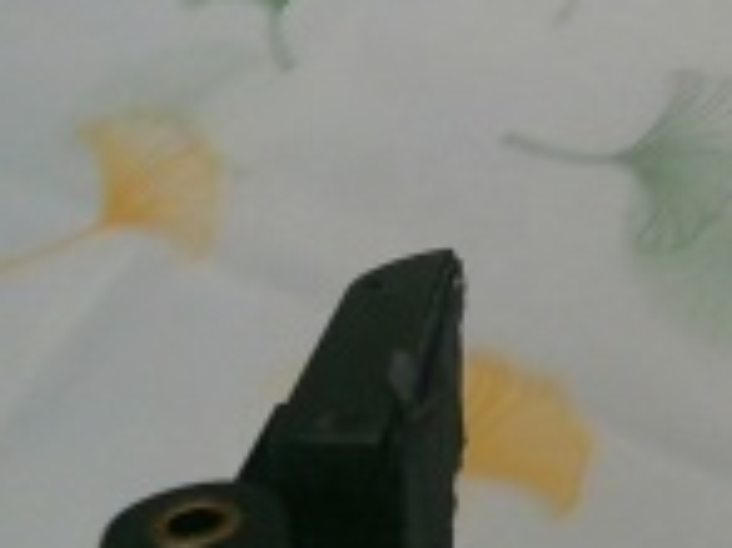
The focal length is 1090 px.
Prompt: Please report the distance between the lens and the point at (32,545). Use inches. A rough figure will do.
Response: 9 in.

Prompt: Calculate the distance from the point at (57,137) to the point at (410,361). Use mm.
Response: 236 mm.

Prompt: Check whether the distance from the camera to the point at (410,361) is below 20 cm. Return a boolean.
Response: True

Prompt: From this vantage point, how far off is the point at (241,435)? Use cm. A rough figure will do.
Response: 24 cm.

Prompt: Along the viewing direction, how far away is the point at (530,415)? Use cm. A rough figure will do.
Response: 22 cm.

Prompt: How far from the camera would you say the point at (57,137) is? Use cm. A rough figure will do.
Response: 30 cm.

